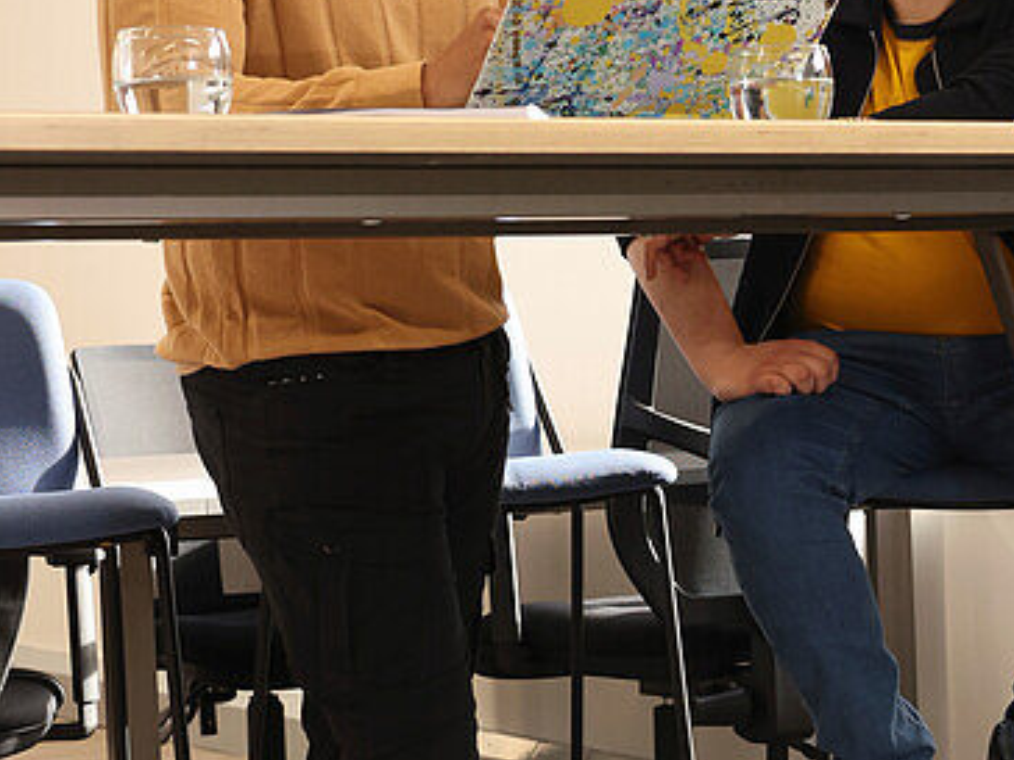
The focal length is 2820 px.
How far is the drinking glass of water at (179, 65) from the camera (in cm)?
193.6
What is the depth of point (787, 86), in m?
2.123
